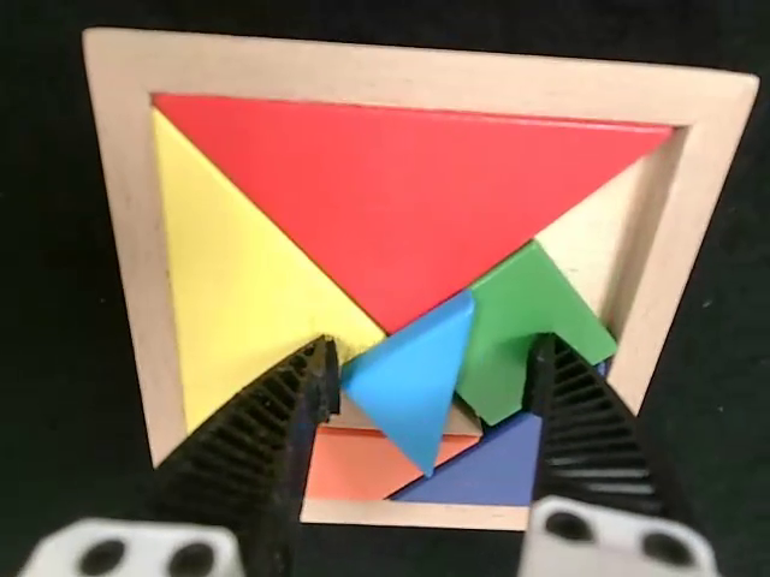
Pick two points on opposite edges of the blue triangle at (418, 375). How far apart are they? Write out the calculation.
Physical size ~ 2.3 cm
Endpoints: (356, 359), (455, 385)
Size in pixels = sqrt((455 - 356)**2 + (385 - 359)**2) = 102 px
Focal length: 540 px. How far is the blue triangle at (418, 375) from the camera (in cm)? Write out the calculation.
Distance from the camera = focal length * physical size / size in pixels = 540 * 2.3 / 102 = 12.2 cm
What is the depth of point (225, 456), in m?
0.091
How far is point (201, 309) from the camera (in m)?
0.120
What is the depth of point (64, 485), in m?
0.153
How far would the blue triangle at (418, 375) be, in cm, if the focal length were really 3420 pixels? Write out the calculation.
Distance from the camera = focal length * physical size / size in pixels = 3420 * 2.3 / 102 = 77.1 cm
